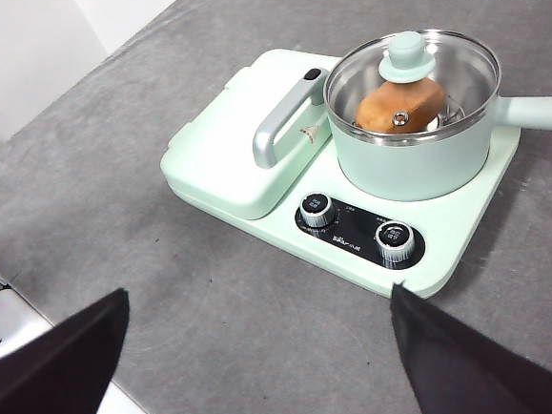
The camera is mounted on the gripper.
How far left/right must the TCP travel to sit in line with the tan-orange potato at x=401, y=104? In cm, please. 13.1 cm to the right
Forward gap along the gripper's axis between gripper tips and the tan-orange potato at x=401, y=104? In cm, please. 29.9 cm
State the up/down offset of the tan-orange potato at x=401, y=104 from the gripper's pointing line in the tool frame. In cm, please. 0.8 cm up
